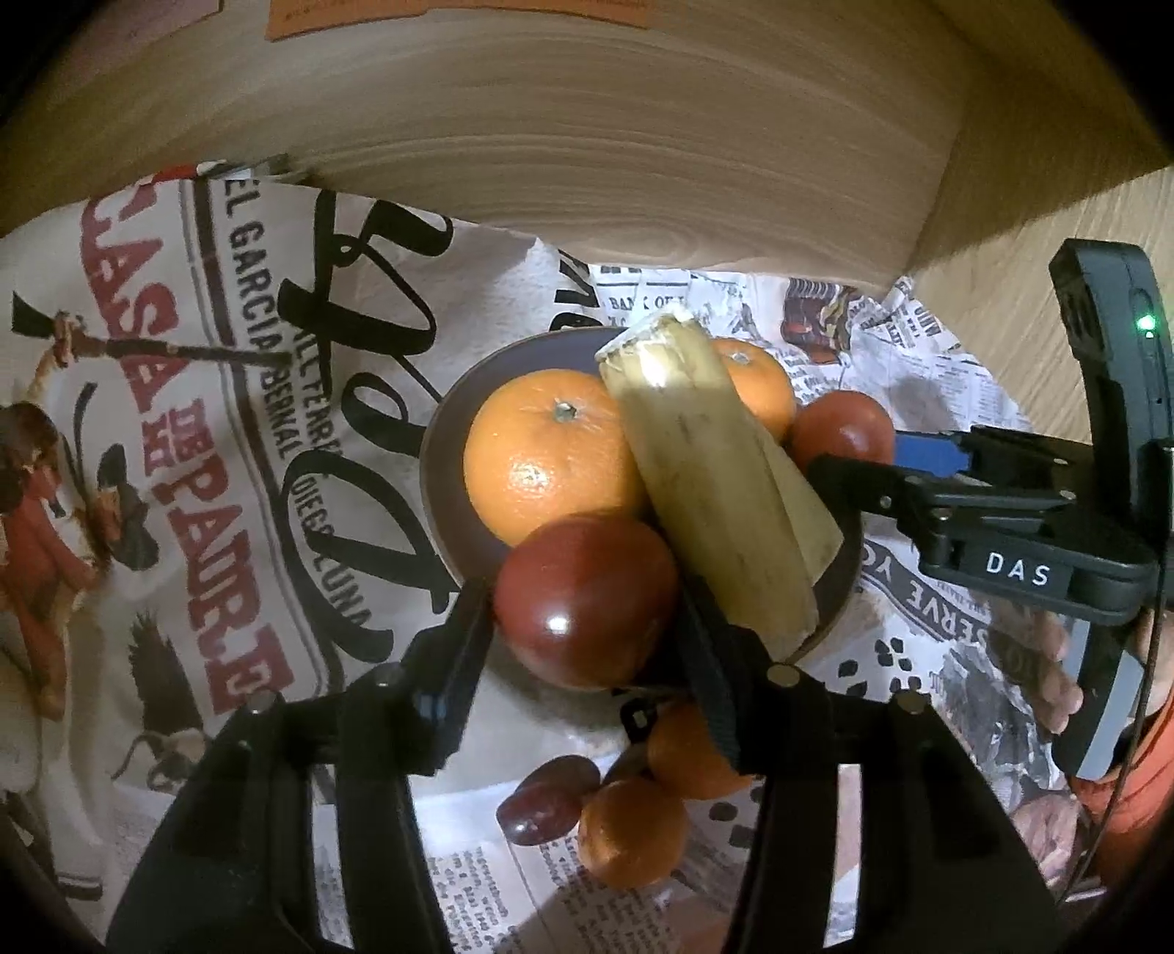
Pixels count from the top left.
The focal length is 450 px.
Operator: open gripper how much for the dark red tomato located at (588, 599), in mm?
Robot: 42mm
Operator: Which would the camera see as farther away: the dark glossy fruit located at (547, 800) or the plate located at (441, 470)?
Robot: the plate
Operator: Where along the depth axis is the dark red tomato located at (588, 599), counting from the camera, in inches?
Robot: 3.8in
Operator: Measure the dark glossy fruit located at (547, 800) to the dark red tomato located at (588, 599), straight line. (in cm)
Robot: 6.7cm
